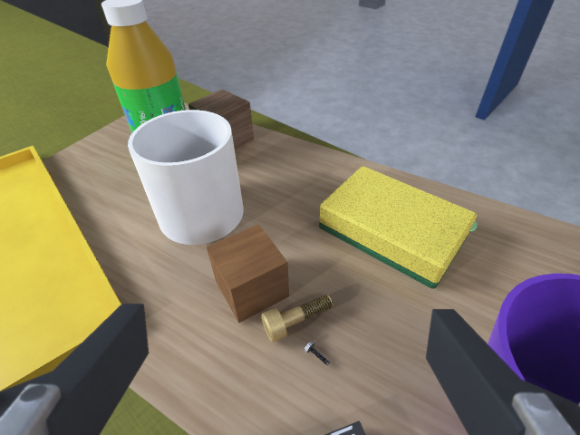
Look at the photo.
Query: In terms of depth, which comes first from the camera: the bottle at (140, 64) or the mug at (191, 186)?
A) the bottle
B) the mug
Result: B) the mug
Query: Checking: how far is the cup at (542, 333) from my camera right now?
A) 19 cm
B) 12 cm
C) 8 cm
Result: A) 19 cm
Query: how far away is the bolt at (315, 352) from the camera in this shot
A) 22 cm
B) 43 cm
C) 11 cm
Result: A) 22 cm
